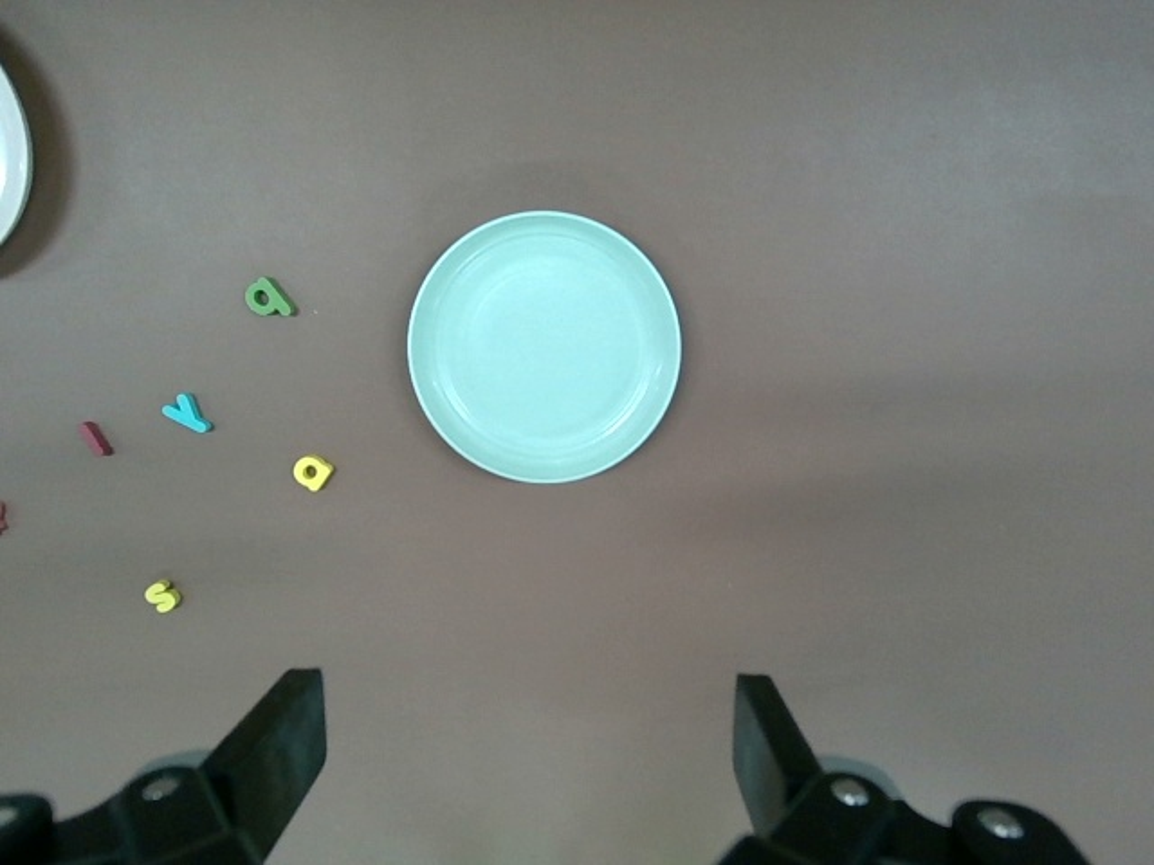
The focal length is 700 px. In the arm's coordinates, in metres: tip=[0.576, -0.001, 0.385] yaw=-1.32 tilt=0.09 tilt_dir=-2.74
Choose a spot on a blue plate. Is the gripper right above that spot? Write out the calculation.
Blue plate: at (543, 325)
Where the gripper would land: (555, 412)
Error right in the image ≈ -0.009 m
Error up in the image ≈ 0.066 m
Image right, in the arm's axes = (cos(yaw), sin(yaw)) = (cos(-1.32), sin(-1.32)) = (0.248, -0.969)
Image up, in the arm's axes = (-sin(yaw), cos(yaw)) = (0.969, 0.248)
Move = error right × image right + error up × image up = -0.009 × (0.248, -0.969) + 0.066 × (0.969, 0.248) = (0.062, 0.025) m
Goal = tip + move = (0.576, -0.001) + (0.062, 0.025) = (0.638, 0.024) m
Length of the move = √(0.062² + 0.025²) = 0.067 m
Lined up (within 0.02 m)? 0.067 ≥ 0.02, so no
